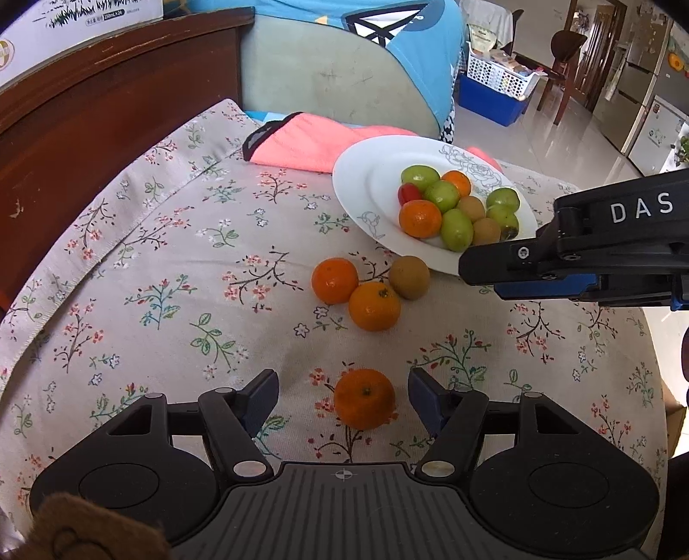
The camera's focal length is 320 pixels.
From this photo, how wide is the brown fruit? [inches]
1
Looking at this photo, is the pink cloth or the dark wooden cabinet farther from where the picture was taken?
pink cloth
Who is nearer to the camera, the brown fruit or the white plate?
brown fruit
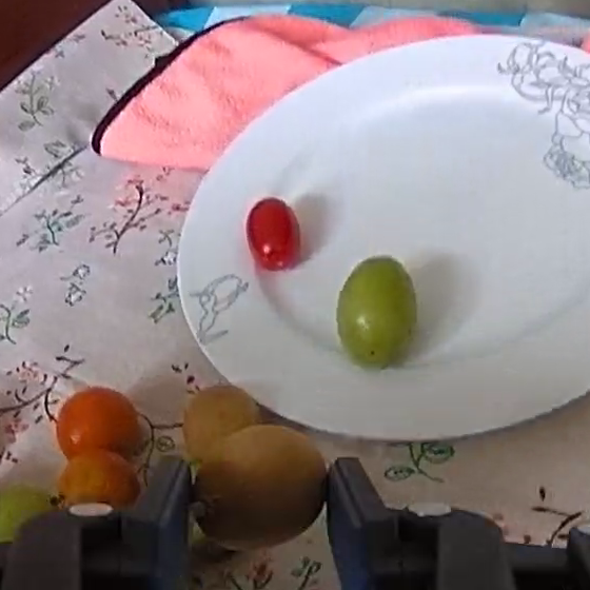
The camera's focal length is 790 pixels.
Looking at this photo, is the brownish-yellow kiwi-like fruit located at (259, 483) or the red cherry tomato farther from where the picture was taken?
red cherry tomato
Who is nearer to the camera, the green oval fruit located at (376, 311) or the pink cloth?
green oval fruit
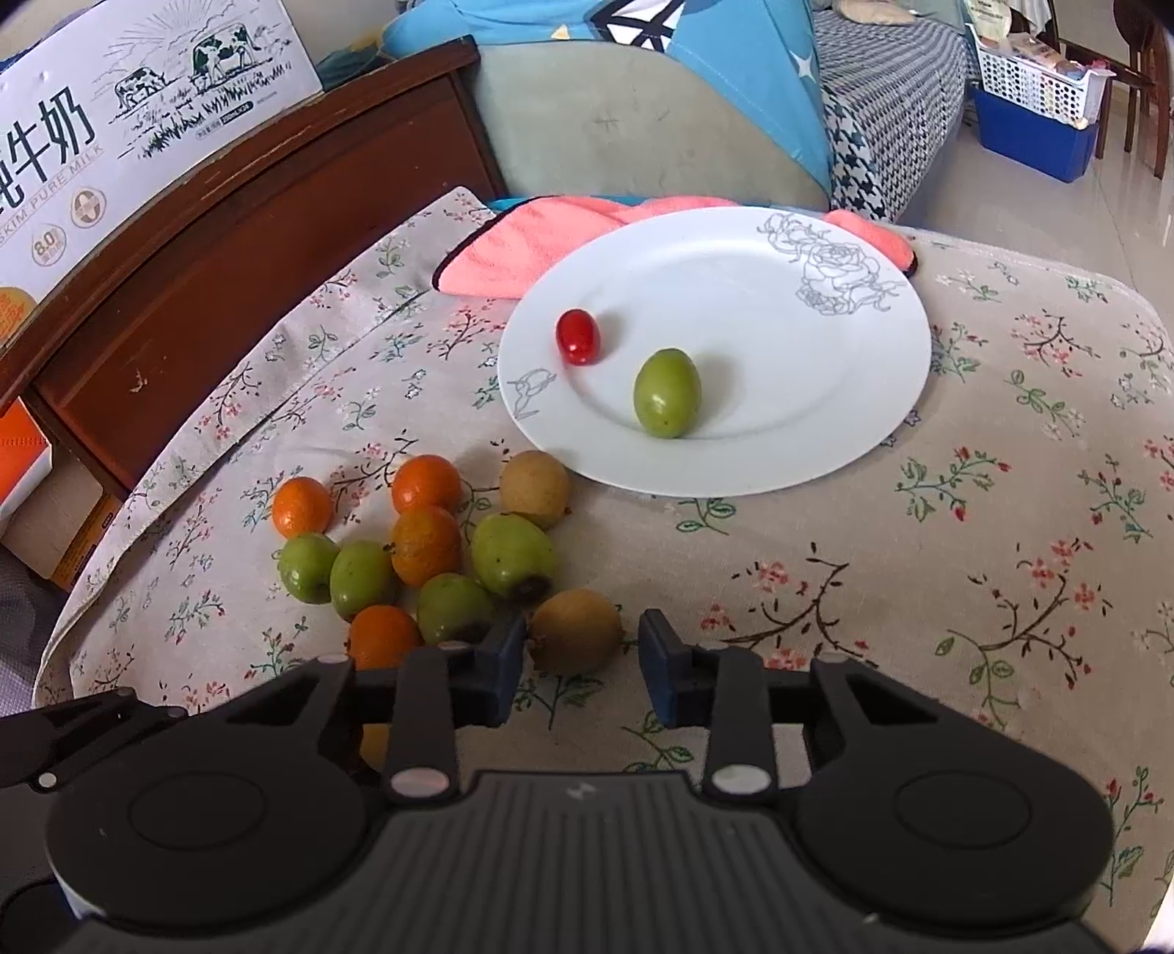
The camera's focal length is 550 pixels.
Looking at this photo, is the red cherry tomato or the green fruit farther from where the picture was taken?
red cherry tomato
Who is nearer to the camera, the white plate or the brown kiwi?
brown kiwi
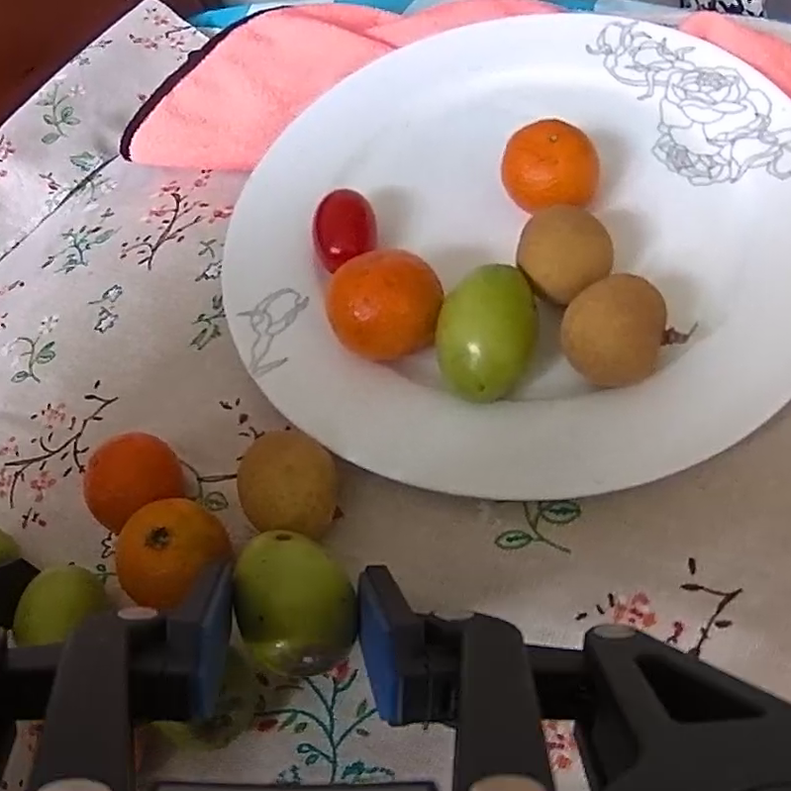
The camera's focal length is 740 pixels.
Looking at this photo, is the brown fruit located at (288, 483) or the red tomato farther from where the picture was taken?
red tomato
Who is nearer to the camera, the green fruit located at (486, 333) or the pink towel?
green fruit
